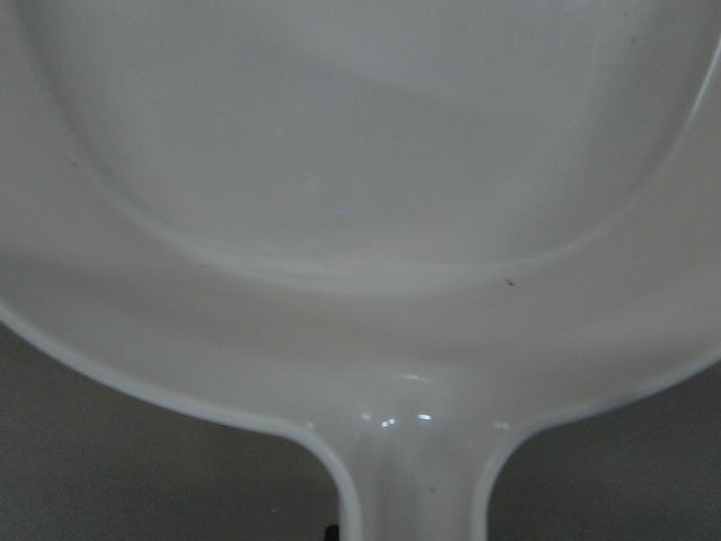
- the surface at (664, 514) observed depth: 209 mm.
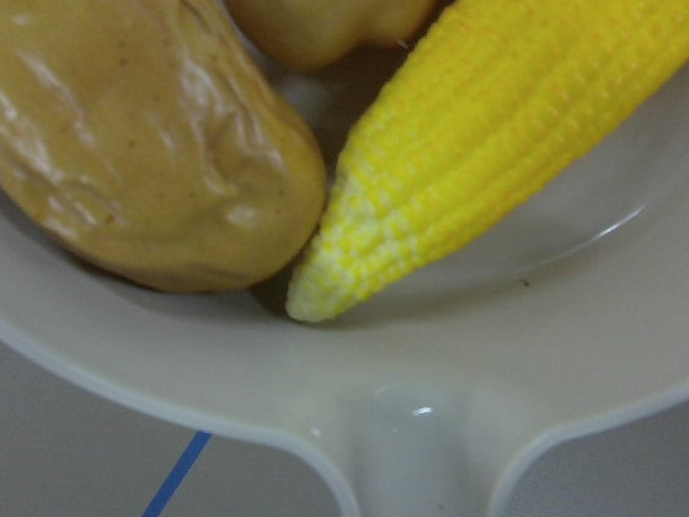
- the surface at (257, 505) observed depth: 409 mm.
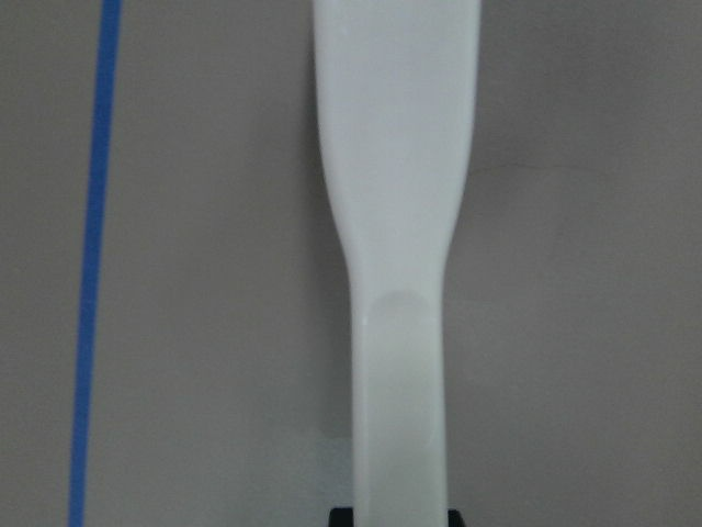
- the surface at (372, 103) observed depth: 179 mm.
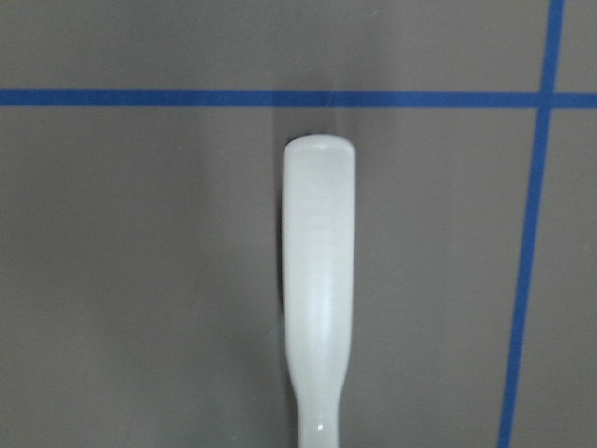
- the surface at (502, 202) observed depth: 294 mm.
